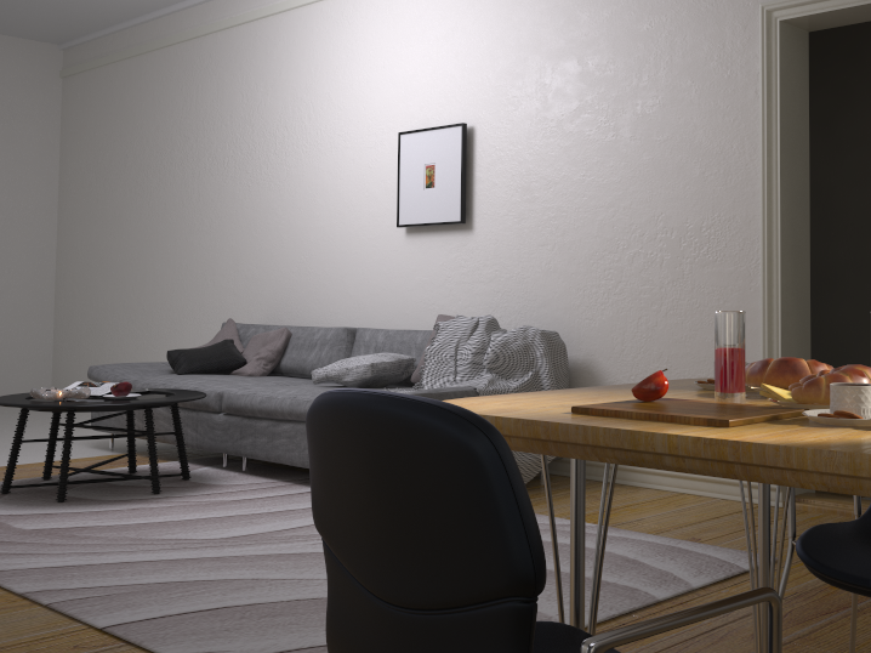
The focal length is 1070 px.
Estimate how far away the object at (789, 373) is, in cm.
179.4
